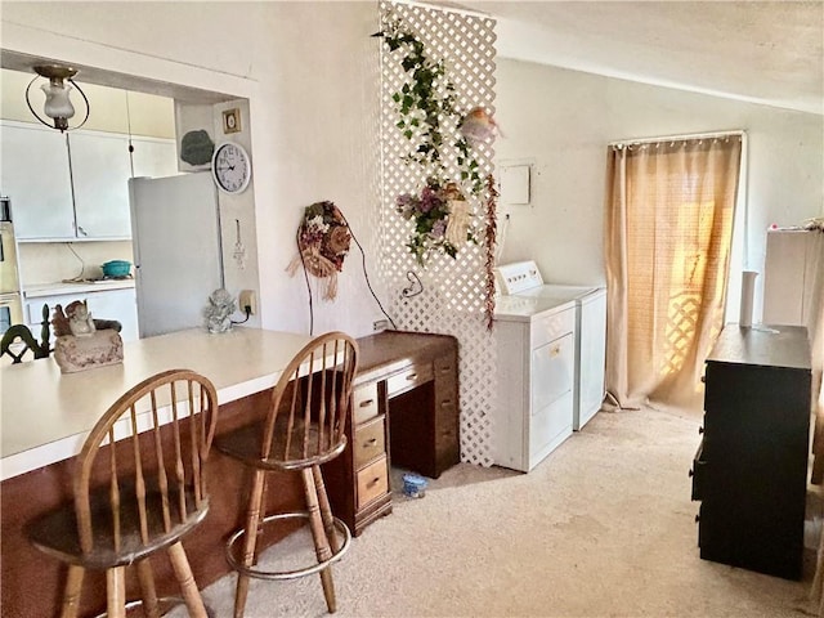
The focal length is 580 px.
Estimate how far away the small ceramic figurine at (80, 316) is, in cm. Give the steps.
Edges: (75, 300), (87, 337)
True size: about 13.3 cm
Size in the image = sqrt((87 - 75)^2 + (337 - 300)^2) = 39 px
Depth = focal length * true size / size in the image = 580 * 13.3 / 39 = 197.8 cm
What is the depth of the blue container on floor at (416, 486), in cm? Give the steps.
Edges: (402, 486), (427, 486)
True size: about 13.1 cm
Size in the image = 427 - 402 = 25 px
Depth = focal length * true size / size in the image = 580 * 13.1 / 25 = 303.9 cm
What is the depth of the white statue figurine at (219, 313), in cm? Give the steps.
Edges: (219, 288), (219, 333)
True size: about 20.3 cm
Size in the image = 333 - 288 = 45 px
Depth = focal length * true size / size in the image = 580 * 20.3 / 45 = 261.6 cm
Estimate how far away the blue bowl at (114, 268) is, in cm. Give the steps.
Edges: (101, 268), (131, 268)
True size: about 25.7 cm
Size in the image = 131 - 101 = 30 px
Depth = focal length * true size / size in the image = 580 * 25.7 / 30 = 496.9 cm
